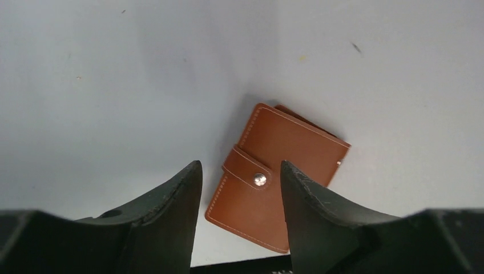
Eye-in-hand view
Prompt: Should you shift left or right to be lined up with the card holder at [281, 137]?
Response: Right.

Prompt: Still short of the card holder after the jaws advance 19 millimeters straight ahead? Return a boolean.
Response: True

